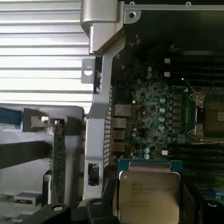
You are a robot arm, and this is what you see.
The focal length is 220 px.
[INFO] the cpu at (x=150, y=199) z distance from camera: 0.132 m
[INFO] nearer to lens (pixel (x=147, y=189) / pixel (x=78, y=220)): pixel (x=78, y=220)
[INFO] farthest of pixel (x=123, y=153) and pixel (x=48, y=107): pixel (x=48, y=107)
